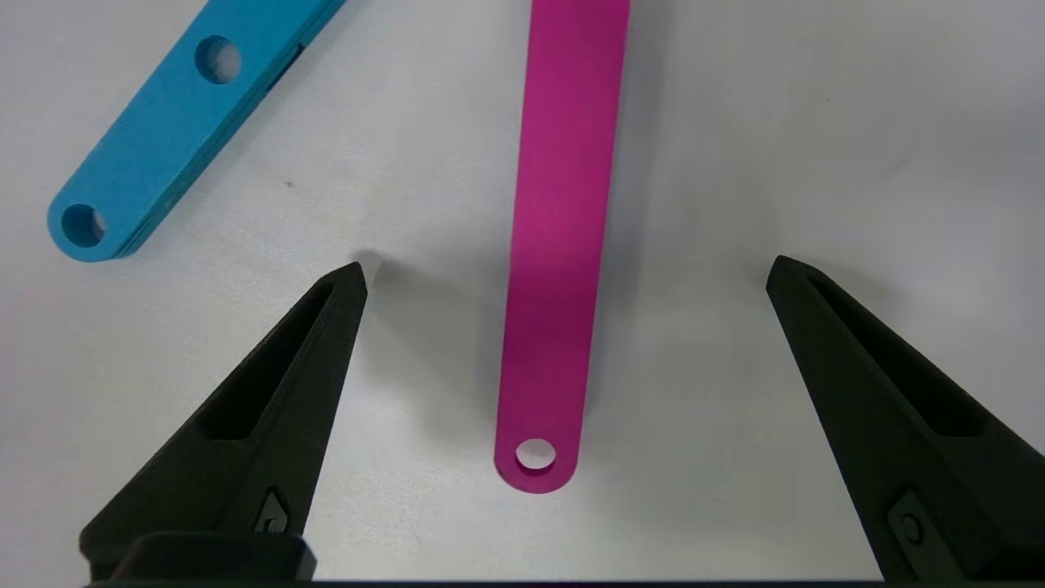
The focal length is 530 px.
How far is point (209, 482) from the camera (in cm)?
7.0
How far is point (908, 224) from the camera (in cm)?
13.0
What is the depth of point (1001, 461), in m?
0.071
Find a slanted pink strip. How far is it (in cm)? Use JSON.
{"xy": [564, 245], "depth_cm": 11.5}
